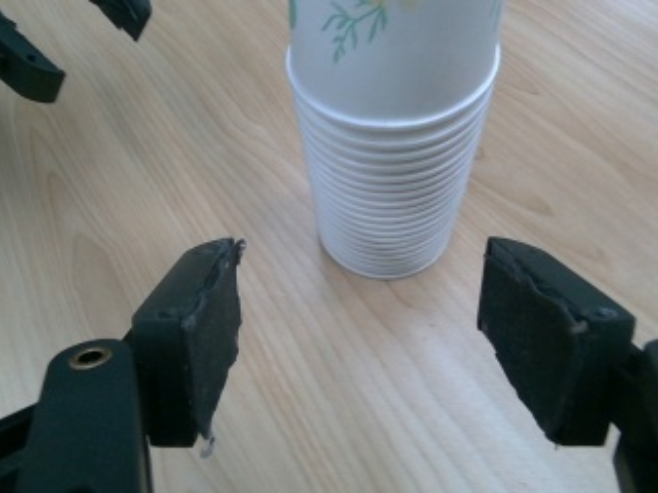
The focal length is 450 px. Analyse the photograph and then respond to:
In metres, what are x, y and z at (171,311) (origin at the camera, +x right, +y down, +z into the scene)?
(-0.024, 0.010, 0.069)

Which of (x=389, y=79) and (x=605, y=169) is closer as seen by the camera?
(x=389, y=79)

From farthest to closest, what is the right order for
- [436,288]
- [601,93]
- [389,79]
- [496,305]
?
[601,93], [436,288], [389,79], [496,305]

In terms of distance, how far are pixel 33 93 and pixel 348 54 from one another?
0.144 metres

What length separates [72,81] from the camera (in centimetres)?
33.0

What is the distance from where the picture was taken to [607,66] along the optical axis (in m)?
0.290

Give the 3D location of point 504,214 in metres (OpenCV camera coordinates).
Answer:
(0.095, -0.017, 0.243)

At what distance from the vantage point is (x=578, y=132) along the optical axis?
0.266 meters

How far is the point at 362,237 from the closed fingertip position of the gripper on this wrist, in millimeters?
82

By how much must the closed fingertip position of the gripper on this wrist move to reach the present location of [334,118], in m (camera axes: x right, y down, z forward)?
(-0.006, -0.046, 0.026)

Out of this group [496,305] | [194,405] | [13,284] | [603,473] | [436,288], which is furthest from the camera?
[13,284]

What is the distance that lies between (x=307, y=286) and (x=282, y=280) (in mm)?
14

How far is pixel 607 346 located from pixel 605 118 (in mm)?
254

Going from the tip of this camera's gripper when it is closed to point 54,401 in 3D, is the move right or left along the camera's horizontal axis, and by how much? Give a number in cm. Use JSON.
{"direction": "left", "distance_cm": 4.3}

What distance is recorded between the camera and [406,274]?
0.224 meters

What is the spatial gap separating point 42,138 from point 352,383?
0.876 feet

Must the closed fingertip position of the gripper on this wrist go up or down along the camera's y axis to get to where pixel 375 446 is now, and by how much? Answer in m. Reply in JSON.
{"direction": "down", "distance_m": 0.080}

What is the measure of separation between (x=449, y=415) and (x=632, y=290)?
11.0 cm

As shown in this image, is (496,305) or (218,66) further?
(218,66)

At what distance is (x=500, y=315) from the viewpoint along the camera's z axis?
0.300 ft

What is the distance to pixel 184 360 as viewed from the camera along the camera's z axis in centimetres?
6.8

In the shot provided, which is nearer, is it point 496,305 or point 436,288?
point 496,305

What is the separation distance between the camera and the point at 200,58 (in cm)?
33.0

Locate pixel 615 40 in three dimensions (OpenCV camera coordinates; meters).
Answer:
(0.194, -0.140, 0.302)

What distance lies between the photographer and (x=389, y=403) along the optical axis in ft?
0.654

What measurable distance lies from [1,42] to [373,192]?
155 millimetres

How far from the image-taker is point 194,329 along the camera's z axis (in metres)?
0.069
